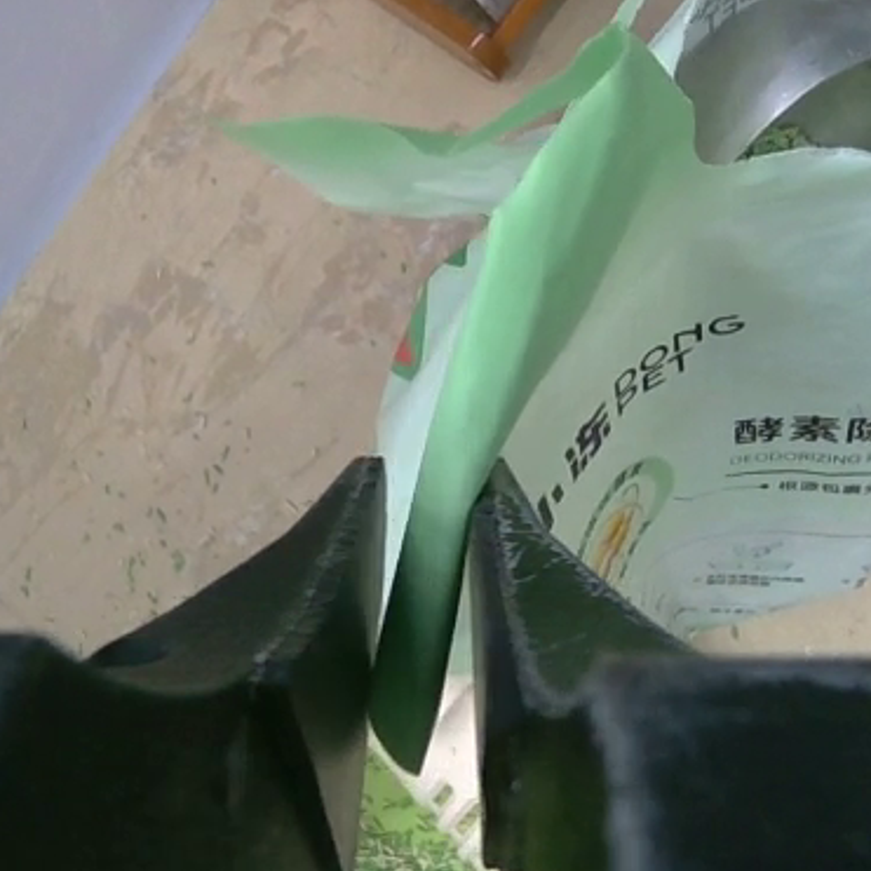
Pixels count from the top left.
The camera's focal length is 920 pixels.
With the camera unmoved, the horizontal direction the bag at (731,372) must move in to be centred is left.
Relative to the gripper, the smooth metal scoop at (851,69) is on the right.
The bag at (731,372) is the target; the vertical direction the smooth metal scoop at (851,69) needs to travel in the image is down.
